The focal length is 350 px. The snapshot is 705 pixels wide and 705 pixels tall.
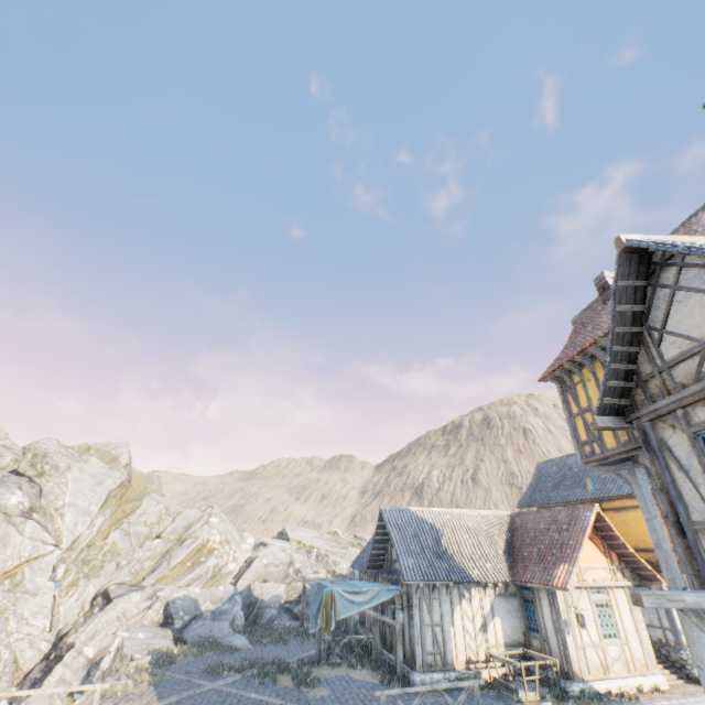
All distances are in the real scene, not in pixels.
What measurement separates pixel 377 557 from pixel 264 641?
7.88 meters

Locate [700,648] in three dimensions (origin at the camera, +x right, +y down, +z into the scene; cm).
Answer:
(797, 678, 809)

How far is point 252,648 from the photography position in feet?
59.1

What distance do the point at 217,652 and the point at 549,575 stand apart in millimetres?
15460

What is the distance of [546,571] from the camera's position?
1458 centimetres

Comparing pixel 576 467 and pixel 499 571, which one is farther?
pixel 576 467

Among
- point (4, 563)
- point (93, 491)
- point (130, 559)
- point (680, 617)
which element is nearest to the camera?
point (680, 617)

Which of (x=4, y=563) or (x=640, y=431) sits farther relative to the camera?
(x=4, y=563)

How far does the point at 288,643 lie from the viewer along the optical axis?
1889 centimetres

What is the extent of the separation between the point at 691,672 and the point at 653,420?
52.6 feet

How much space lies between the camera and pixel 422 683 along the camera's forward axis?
43.4ft

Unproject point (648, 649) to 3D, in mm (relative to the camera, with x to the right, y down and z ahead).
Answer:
(11858, 11902, 14133)

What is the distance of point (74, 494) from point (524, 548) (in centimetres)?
2898

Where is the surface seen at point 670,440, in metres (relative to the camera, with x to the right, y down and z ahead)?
(5.81, 1.60, 6.44)

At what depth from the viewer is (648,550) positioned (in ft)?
52.2

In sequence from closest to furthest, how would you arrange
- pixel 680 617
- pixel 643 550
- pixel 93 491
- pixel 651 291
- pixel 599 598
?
pixel 651 291
pixel 680 617
pixel 599 598
pixel 643 550
pixel 93 491

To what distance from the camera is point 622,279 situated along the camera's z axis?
700 centimetres

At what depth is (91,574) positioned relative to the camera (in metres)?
22.6

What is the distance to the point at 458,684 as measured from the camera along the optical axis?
33.7 feet

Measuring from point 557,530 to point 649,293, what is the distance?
43.1 feet

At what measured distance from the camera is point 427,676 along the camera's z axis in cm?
1340

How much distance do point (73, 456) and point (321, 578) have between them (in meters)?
21.7

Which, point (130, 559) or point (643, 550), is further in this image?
point (130, 559)
